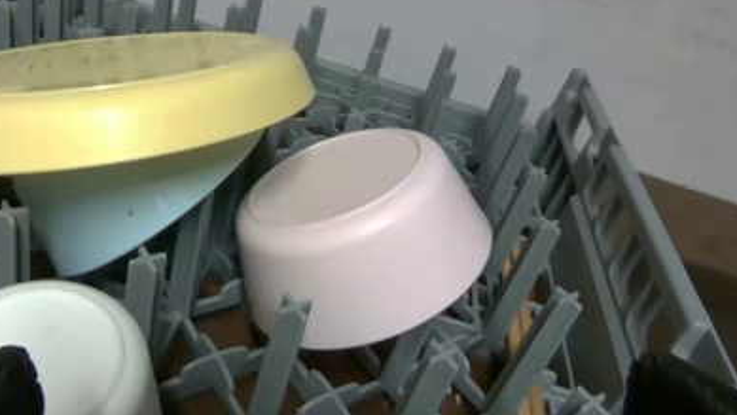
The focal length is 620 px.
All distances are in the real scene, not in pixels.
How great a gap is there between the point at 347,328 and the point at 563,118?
316 mm

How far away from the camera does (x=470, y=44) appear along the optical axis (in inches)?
22.77

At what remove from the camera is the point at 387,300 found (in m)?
0.242

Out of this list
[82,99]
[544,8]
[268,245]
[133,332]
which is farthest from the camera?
[544,8]

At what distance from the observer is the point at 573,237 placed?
394 mm

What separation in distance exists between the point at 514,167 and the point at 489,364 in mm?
148

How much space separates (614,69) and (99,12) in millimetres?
463

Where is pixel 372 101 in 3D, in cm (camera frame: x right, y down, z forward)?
(0.2, -9.5, 54.8)

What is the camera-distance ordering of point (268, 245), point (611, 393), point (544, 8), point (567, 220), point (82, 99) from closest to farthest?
point (82, 99), point (268, 245), point (611, 393), point (567, 220), point (544, 8)

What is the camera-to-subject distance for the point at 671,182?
62.3 cm

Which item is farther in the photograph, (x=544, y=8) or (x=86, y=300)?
(x=544, y=8)

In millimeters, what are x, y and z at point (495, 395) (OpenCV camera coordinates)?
(59, 88, 301)

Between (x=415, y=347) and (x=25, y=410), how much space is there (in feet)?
0.657

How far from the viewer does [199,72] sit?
0.213 m

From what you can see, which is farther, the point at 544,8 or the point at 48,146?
the point at 544,8

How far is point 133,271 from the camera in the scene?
20.7 centimetres

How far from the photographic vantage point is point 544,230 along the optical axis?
305 millimetres

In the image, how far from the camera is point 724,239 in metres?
0.558

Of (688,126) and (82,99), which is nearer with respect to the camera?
(82,99)

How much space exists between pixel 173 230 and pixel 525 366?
165 mm

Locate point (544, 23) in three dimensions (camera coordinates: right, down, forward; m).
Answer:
(0.159, -0.168, 0.562)

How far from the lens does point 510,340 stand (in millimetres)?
340

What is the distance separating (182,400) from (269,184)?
100mm
